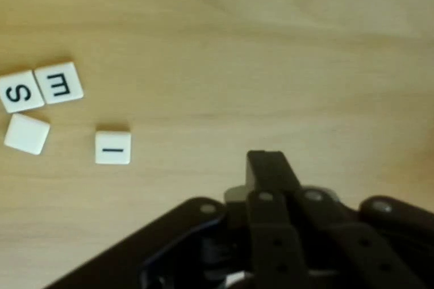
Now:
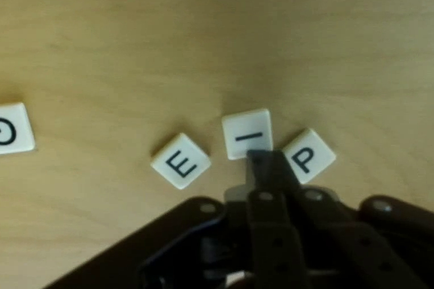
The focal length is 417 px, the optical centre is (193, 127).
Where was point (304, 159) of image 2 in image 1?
out of view
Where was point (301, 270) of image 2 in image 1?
on the gripper
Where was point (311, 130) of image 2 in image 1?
out of view
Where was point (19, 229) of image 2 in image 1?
[156, 17]
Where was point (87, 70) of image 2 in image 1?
out of view
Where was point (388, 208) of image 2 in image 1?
on the gripper
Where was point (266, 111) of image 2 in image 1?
out of view
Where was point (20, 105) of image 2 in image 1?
out of view
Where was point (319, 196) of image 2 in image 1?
on the gripper
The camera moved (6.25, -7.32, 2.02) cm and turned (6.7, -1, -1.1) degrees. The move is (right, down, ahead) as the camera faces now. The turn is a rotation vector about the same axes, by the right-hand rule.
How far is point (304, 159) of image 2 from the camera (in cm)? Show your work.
Match in image 1: out of view, so can't triangulate
Depth ~ 17.6 cm
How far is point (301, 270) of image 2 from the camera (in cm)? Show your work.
Match in image 1: it moves with the camera, so can't triangulate
Depth ~ 8.8 cm
